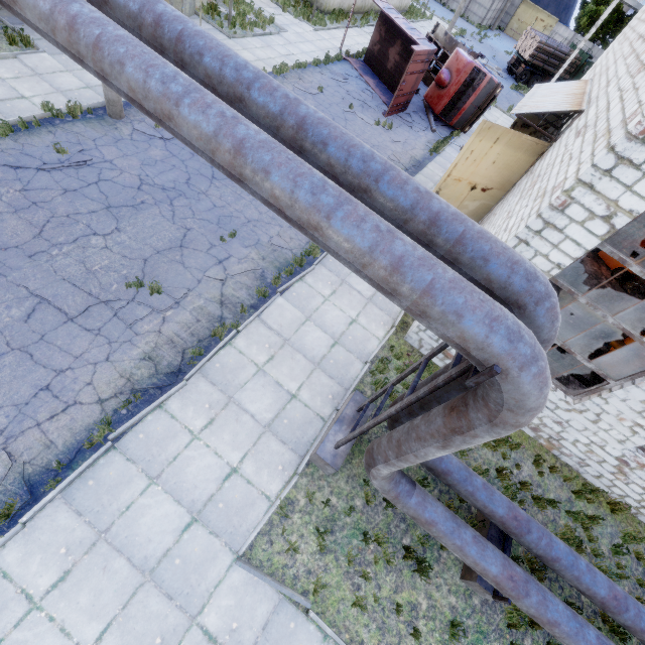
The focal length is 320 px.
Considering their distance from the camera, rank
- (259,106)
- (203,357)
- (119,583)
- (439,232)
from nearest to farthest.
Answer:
(439,232)
(259,106)
(119,583)
(203,357)

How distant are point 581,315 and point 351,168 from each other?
1349 centimetres

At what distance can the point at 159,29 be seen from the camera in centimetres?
389

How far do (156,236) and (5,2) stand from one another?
5.42m

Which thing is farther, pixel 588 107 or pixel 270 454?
pixel 588 107

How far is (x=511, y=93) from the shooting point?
30062 millimetres

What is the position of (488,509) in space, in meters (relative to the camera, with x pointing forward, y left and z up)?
(6.41, -3.30, -3.72)

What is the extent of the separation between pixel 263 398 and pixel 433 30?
28.0 metres

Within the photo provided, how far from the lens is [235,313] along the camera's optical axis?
8.22 metres

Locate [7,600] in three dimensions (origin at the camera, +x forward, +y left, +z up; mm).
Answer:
(4582, 4475, -3945)

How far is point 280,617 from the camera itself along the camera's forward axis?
5434 mm

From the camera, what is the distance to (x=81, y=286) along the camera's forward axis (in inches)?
286

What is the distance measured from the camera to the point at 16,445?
549cm

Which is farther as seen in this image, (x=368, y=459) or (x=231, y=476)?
(x=231, y=476)

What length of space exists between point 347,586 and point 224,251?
826cm

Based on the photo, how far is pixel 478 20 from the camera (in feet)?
141

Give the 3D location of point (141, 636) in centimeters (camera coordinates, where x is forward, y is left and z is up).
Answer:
(481, 270, -468)

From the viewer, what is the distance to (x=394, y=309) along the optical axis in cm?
1014

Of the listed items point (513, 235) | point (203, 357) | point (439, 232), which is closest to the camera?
point (439, 232)

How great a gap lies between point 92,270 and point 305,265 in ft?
17.9

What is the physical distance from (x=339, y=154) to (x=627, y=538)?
11611 mm

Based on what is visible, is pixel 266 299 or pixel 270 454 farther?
pixel 266 299

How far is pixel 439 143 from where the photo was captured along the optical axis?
1759 centimetres
